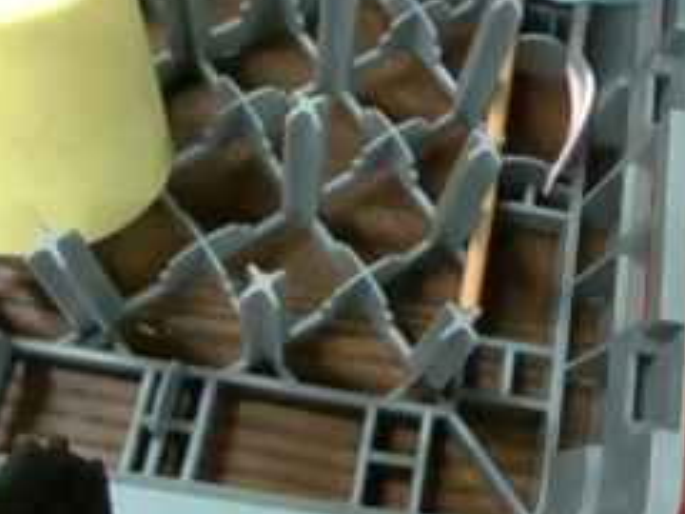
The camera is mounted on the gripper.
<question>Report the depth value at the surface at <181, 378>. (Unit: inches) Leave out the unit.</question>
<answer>12.6</answer>
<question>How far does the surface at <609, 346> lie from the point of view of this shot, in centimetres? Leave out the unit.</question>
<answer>28.0</answer>
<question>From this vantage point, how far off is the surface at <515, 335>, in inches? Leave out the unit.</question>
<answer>13.3</answer>
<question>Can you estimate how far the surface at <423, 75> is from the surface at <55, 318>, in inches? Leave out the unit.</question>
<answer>6.3</answer>
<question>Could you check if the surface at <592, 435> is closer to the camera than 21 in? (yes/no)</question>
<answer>yes</answer>
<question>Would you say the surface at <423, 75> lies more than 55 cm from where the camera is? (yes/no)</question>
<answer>no</answer>
